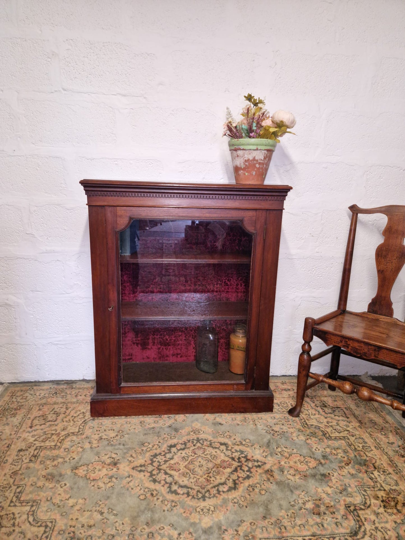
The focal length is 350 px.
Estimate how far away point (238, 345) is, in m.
1.85
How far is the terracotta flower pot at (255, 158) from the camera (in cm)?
167.1
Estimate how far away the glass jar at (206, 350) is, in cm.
189.1
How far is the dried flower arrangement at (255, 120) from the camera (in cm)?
165.5
